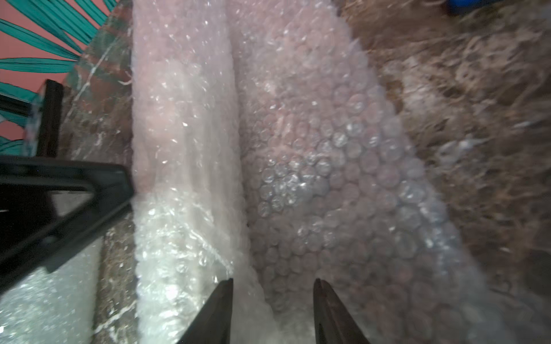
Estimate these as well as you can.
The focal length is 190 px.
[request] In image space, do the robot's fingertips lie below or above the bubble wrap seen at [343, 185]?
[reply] In the image, the robot's fingertips are below the bubble wrap seen at [343, 185].
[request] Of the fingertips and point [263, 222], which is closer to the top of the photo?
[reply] Point [263, 222] is closer to the top edge than the fingertips.
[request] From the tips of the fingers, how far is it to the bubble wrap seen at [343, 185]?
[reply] About 0.065m from the bubble wrap seen at [343, 185].
